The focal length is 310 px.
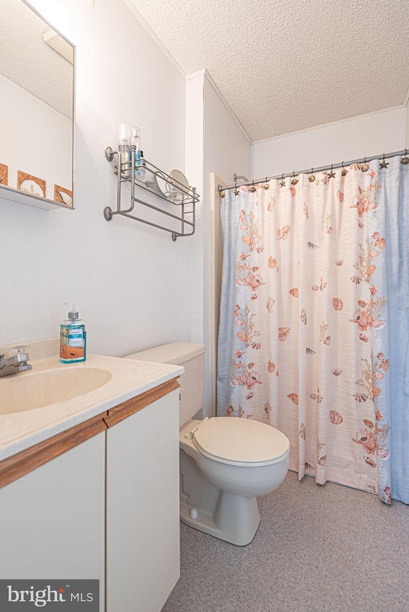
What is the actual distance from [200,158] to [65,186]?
1.09m

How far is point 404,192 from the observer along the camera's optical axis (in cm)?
163

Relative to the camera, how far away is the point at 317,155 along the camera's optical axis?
2.50 meters

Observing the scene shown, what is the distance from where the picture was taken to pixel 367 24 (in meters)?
1.56

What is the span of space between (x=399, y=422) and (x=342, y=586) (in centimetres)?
86

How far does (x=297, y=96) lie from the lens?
6.93 ft

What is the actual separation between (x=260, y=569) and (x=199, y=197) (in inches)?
74.2

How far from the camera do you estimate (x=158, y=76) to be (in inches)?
66.4

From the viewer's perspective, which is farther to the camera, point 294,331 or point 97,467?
point 294,331

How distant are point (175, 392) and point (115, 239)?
779 millimetres

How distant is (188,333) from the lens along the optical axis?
77.0 inches

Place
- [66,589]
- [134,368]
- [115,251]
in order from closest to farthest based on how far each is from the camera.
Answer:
[66,589] → [134,368] → [115,251]

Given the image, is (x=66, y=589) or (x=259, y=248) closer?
(x=66, y=589)

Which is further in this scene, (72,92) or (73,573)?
(72,92)

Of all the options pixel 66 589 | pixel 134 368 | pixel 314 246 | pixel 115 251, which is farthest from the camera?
pixel 314 246

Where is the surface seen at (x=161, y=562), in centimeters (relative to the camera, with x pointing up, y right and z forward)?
(-75, -13, 90)

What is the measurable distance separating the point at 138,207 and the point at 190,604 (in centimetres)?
164

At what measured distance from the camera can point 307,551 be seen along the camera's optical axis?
4.31 feet

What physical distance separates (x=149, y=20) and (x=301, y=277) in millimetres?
1564

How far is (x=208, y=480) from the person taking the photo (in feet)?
4.58

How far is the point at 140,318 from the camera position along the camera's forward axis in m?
1.55

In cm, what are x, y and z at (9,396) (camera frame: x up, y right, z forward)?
(-25, -53, 84)

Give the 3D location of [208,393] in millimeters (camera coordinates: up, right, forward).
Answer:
(-577, 23, 2014)
